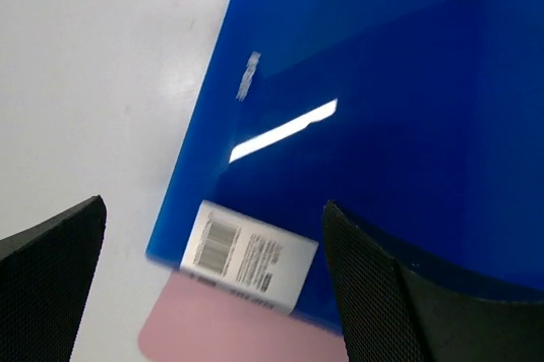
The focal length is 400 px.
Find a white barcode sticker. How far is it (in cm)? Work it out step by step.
Position in the image: (255, 259)
Endpoints: (191, 235), (305, 279)
Size in the image = sqrt((305 - 191)^2 + (279 - 235)^2) = 122 px
True size: about 7.0 cm
Distance = focal length * true size / size in the image = 400 * 7.0 / 122 = 23.0 cm
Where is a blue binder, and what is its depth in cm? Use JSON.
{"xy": [398, 27], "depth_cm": 21.1}
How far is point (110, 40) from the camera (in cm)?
24.4
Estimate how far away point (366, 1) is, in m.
0.21
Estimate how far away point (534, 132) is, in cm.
20.5
